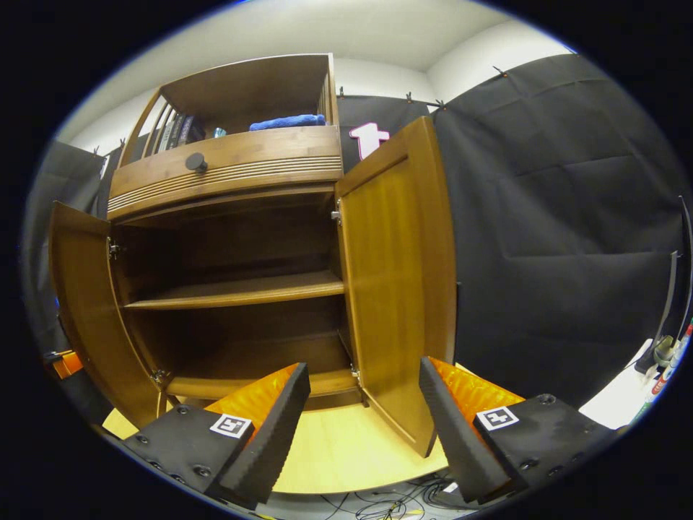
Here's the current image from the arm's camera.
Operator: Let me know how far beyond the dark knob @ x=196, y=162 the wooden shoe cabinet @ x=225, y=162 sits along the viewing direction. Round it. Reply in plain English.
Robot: Behind the dark knob @ x=196, y=162, at a greater camera distance, sits the wooden shoe cabinet @ x=225, y=162, by 5 centimeters.
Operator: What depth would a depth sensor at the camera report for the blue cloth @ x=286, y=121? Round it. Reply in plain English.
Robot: From the lens, the blue cloth @ x=286, y=121 is about 42 centimeters away.
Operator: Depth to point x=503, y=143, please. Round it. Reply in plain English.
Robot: From the look of it, point x=503, y=143 is 73 centimeters from the camera.
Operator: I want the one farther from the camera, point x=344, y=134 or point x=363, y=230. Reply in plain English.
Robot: Between point x=344, y=134 and point x=363, y=230, the object deeper in the scene is point x=344, y=134.
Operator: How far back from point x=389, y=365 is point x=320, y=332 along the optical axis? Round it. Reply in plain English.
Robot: The distance from the camera to point x=320, y=332 exceeds that to point x=389, y=365 by 55 centimeters.
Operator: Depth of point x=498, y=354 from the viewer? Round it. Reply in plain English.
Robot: The estimated depth of point x=498, y=354 from the camera is 83 centimeters.
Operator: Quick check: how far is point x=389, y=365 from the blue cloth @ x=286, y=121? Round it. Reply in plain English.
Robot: The distance of point x=389, y=365 from the blue cloth @ x=286, y=121 is about 59 centimeters.
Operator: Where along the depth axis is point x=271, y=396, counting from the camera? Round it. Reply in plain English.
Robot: The range from the camera to point x=271, y=396 is 10 centimeters.
